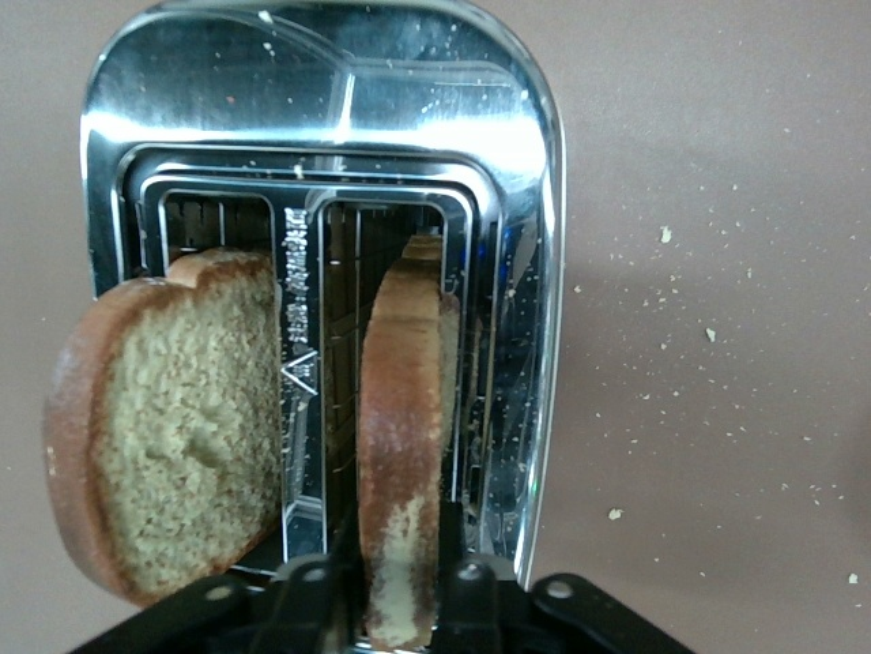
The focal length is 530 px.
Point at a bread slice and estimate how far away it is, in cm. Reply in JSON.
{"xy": [410, 346], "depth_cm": 12.3}
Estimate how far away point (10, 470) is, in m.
0.449
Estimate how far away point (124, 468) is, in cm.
13.8
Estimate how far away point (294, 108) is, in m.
0.143
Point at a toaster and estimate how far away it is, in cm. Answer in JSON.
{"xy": [306, 132], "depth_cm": 14.4}
